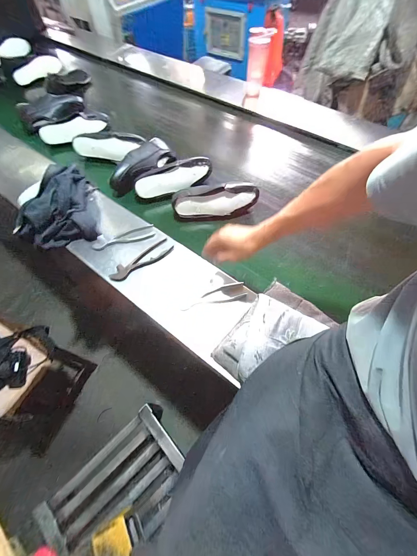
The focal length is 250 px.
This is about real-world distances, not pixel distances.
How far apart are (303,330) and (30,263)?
1.78m

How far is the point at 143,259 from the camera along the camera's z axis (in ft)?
2.40

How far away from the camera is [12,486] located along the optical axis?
1022mm

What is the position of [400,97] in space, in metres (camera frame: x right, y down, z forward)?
(0.896, -0.839, 1.161)

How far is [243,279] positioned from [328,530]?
53.1cm

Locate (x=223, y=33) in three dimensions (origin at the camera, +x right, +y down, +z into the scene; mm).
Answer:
(117, -1930, 1970)

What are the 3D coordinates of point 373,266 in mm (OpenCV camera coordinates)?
(479, -34, 722)

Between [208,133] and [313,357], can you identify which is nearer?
[313,357]

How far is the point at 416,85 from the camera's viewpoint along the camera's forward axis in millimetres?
1114

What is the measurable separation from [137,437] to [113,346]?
580mm

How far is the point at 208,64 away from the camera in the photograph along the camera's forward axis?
1905mm

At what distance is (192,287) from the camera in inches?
26.87

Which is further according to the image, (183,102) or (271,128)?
(183,102)

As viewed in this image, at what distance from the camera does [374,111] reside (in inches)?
48.57

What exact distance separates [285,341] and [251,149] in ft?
2.75

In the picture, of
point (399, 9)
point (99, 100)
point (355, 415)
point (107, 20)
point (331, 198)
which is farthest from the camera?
point (107, 20)

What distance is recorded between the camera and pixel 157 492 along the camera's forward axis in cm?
83.9

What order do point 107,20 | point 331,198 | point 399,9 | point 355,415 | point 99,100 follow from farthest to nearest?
point 107,20 > point 99,100 > point 399,9 > point 331,198 > point 355,415

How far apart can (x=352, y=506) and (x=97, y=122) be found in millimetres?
1389

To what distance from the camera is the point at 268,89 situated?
119.2 cm

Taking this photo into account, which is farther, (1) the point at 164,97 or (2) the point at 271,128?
(1) the point at 164,97

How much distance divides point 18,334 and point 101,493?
2.096 feet

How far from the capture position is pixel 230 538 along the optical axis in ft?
1.22
